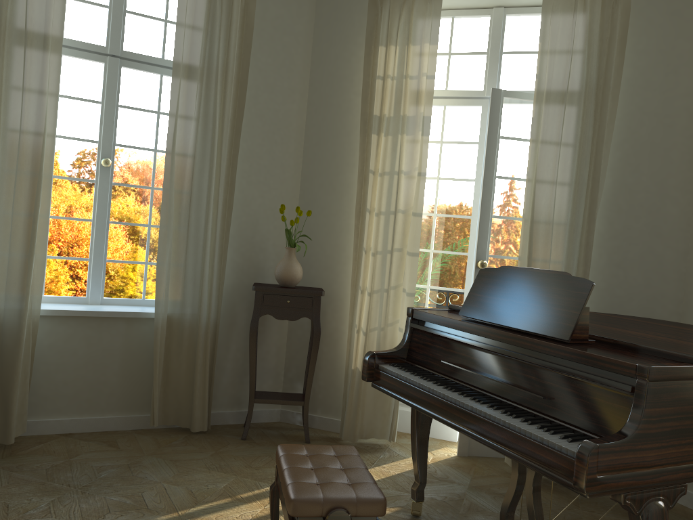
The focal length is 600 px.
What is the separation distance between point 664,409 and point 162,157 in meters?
3.84

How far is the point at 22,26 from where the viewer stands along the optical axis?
3.75 metres

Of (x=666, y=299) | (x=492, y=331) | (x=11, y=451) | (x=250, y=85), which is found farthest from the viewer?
(x=250, y=85)

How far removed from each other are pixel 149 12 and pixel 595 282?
381cm

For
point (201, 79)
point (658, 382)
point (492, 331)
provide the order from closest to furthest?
point (658, 382) → point (492, 331) → point (201, 79)

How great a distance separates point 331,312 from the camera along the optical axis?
15.5 ft

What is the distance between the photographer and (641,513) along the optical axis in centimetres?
206

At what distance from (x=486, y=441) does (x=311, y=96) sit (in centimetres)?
326

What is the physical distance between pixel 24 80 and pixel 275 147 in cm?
176

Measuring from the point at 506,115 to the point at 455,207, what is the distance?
2.61ft

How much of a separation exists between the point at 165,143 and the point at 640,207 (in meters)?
3.48

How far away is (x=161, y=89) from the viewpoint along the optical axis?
4.60 m

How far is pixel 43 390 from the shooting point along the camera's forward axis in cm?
408

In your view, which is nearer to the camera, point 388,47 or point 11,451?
point 11,451

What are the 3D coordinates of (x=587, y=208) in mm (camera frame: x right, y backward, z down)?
(1588, -3949, -341)

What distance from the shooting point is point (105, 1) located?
14.4 ft

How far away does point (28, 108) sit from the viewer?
12.4ft

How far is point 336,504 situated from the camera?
2.15 meters

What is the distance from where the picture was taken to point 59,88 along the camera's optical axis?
430cm

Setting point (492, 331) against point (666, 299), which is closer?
point (492, 331)

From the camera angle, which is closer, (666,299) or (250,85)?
(666,299)

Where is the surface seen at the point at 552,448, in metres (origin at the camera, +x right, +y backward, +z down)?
(0.72, -2.08, 0.65)

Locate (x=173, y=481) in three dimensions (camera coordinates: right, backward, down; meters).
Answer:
(-1.01, -3.52, 1.30)
